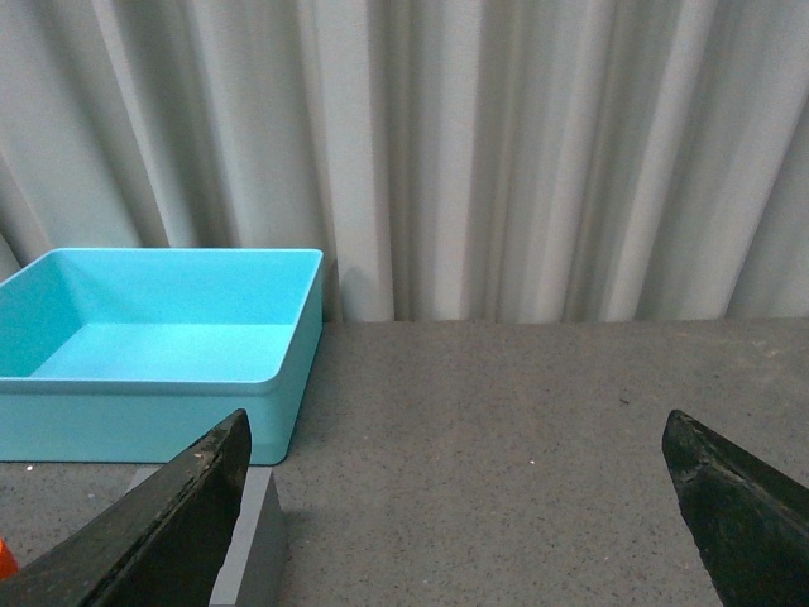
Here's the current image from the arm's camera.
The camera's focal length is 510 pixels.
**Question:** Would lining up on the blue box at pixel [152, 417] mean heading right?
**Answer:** No.

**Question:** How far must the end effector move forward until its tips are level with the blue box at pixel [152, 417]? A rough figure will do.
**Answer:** 23 cm.

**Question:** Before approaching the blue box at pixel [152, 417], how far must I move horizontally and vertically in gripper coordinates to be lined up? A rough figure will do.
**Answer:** Left 21 cm, down 21 cm.

